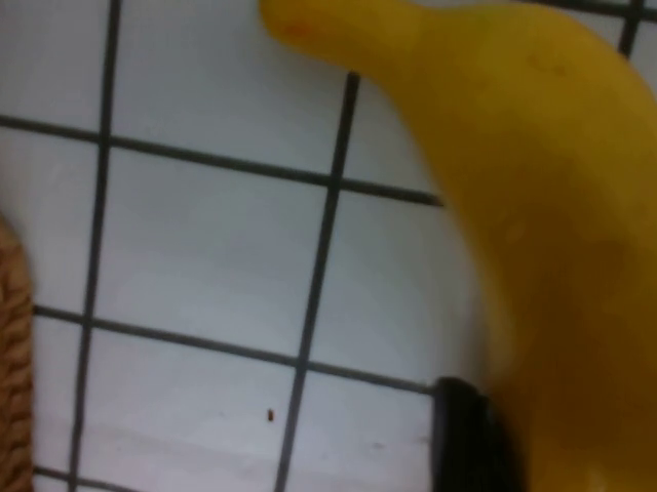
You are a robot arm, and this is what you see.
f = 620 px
Q1. How far is the surface at <42, 393> beyond the surface at <499, 419> as seen from the camera? Reply in plain English.
A1. I'd say 0.032 m.

Q2. What is the distance between the camera and the surface at <461, 260>? Reply in plain English.
A2. 0.127 m, roughly.

Q3. How far does the surface at <41, 475> sit from the surface at <42, 393>? Reply in plain English.
A3. That's roughly 0.021 m.

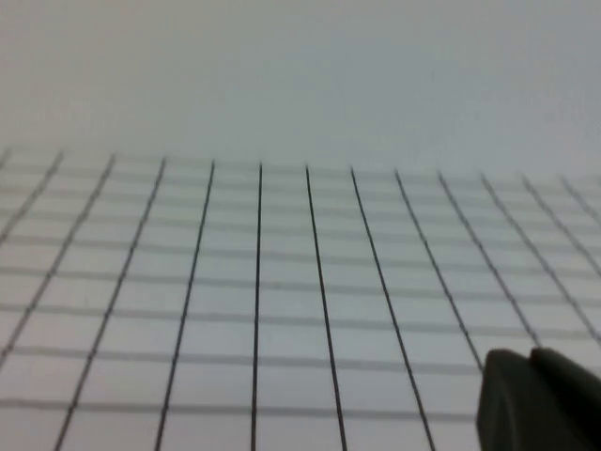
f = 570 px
Q4. How far is the surface at <109, 259> beyond the surface at <401, 403> as seen from the camera? Reply in plain English.
A4. I'd say 0.087 m.

Q5. What is the distance between the camera and the surface at <433, 23>? Reply in plain English.
A5. 0.571 m, roughly.

Q6. How far does the surface at <377, 137> sit from the surface at <433, 23>? Reply in plain English.
A6. That's roughly 0.127 m.

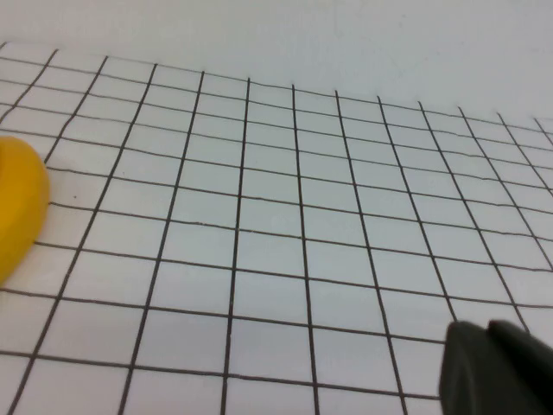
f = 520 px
Q7. How far is the surface at <176, 56> beyond the surface at <297, 177> as seen from the camera? Reply in plain English.
A7. I'd say 0.110 m.

Q8. What is the distance between the camera and the surface at <338, 188>? Reply in plain English.
A8. 0.476 m, roughly.

Q9. How far does the surface at <338, 188> sit from the surface at <493, 275>? Reply in plain English.
A9. That's roughly 0.149 m.

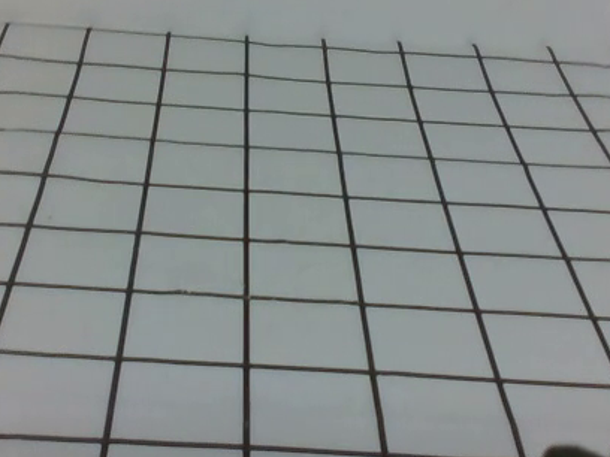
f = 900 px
Q10. How far is the surface at <232, 175> beyond the surface at <54, 406> as seen from the camera? Reply in plain English.
A10. I'd say 0.143 m.

Q11. What is the distance between the camera and the surface at <507, 226>? Reply in plain English.
A11. 0.482 m, roughly.

Q12. How far does the surface at <36, 393> sit from the surface at <404, 380>? Reply in plain English.
A12. That's roughly 0.149 m.

